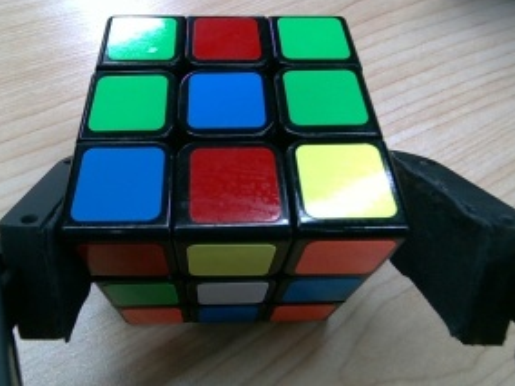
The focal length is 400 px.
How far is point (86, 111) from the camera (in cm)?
6.9
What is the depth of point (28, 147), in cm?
14.3
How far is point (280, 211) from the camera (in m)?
0.06
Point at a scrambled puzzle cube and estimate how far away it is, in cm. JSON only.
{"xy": [233, 223], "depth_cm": 5.6}
